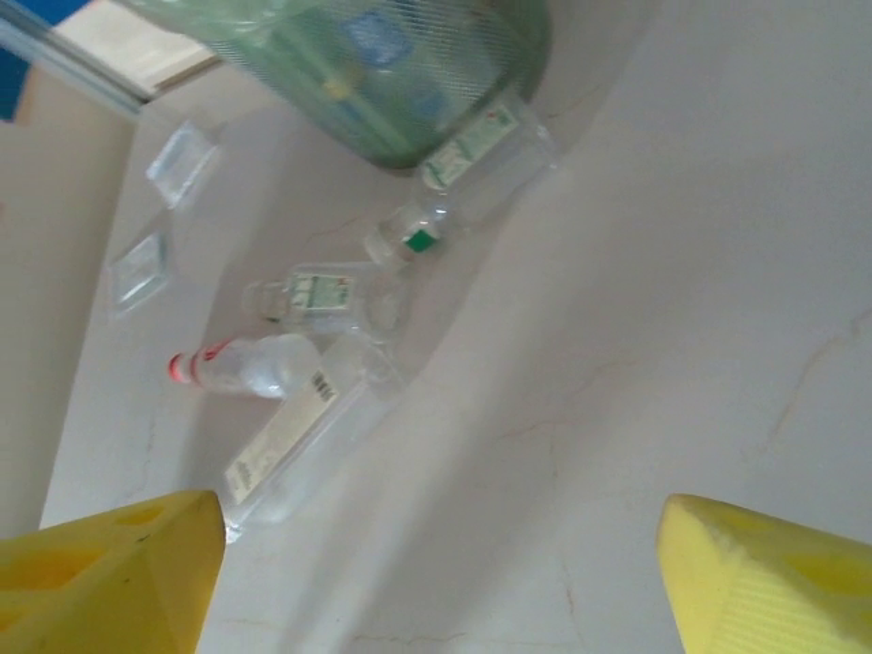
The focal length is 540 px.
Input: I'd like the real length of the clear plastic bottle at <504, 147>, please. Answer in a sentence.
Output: I'd say 16.2 centimeters.
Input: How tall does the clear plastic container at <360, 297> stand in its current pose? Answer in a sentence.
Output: It stands 6.1 centimeters high.
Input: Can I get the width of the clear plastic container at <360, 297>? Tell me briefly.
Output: Around 5.8 centimeters across.
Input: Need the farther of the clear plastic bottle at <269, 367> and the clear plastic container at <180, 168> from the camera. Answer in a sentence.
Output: The clear plastic container is further.
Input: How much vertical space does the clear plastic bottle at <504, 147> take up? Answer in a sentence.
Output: It stands 5.9 centimeters high.
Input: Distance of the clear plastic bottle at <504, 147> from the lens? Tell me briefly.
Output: About 37.9 centimeters.
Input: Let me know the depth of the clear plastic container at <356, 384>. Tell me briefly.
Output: 39.5 centimeters from the camera.
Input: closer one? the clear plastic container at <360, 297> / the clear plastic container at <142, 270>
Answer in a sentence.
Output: I'd say the clear plastic container at <360, 297>.
